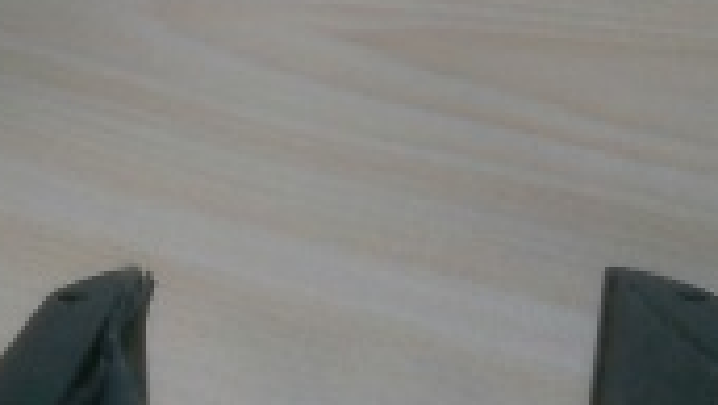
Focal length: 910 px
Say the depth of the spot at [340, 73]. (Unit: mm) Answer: 190 mm
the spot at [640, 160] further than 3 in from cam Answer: Yes
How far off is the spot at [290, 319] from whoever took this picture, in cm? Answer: 15.1 cm
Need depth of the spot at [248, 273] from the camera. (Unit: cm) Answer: 15.9 cm
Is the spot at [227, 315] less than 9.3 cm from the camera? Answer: No
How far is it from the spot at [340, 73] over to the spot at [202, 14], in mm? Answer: 43 mm
